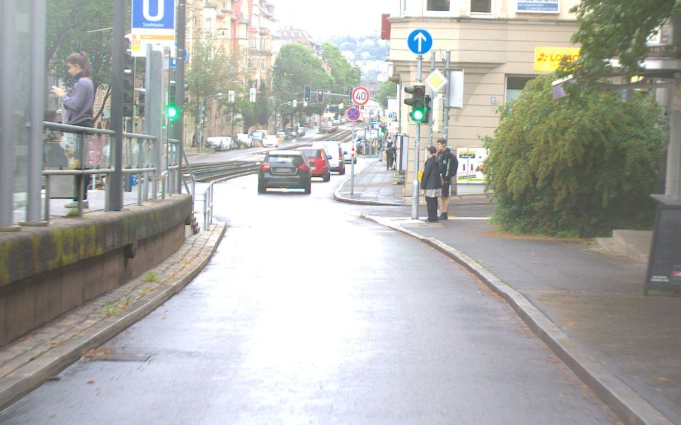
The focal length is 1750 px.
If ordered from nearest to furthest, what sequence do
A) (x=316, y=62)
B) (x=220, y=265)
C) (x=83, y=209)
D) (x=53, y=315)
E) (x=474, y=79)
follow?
(x=53, y=315)
(x=83, y=209)
(x=220, y=265)
(x=474, y=79)
(x=316, y=62)

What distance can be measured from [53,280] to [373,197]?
3619 cm

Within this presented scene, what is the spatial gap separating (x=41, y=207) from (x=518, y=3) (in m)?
37.4

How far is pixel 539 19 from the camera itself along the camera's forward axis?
51302mm

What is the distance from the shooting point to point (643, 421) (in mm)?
9999

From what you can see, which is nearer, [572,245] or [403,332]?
[403,332]

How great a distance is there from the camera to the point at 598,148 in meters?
31.7

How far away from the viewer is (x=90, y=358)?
13429mm

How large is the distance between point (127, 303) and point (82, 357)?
3.06 meters

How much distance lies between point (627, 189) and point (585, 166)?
127 cm

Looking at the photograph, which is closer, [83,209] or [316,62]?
[83,209]

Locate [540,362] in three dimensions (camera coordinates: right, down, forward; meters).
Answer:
(1.55, 1.16, 13.55)

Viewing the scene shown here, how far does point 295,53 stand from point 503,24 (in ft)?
21.5

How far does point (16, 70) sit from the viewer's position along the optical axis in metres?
13.8

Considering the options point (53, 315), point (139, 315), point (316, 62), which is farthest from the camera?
point (316, 62)

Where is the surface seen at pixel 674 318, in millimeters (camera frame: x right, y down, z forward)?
(3138, 993, 16427)

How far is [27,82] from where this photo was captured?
1385cm

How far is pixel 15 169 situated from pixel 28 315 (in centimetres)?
115

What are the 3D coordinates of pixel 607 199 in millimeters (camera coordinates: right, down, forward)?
(4966, -227, 32499)

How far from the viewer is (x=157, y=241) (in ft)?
70.9

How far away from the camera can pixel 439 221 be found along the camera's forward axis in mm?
38330

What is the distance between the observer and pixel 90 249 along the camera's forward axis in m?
15.9

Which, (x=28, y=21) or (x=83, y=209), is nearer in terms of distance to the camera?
(x=28, y=21)
